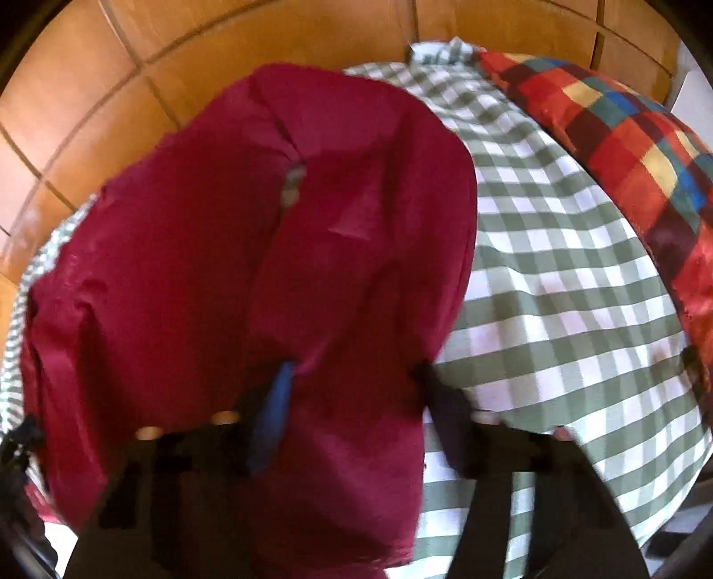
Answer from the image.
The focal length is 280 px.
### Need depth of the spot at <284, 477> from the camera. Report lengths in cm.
9.4 centimeters.

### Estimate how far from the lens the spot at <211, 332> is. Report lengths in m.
0.134 meters.

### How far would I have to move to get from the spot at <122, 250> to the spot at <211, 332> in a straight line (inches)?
4.2 inches.

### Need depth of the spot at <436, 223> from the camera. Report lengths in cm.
13.9 centimeters.

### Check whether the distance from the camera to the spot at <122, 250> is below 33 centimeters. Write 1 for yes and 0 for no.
1

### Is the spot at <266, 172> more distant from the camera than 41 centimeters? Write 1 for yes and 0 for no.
0

